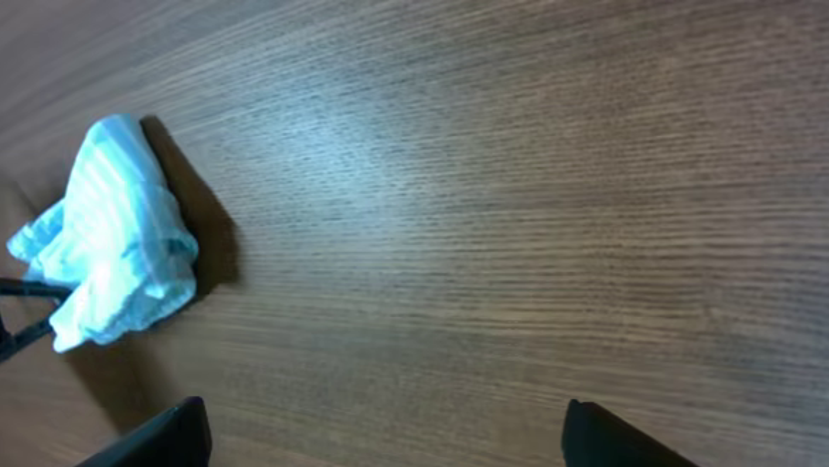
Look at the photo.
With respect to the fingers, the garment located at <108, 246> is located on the left.
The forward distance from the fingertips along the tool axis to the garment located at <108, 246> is 6.4 in.
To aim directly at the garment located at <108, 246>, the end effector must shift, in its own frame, down.
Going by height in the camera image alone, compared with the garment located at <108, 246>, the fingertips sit lower.
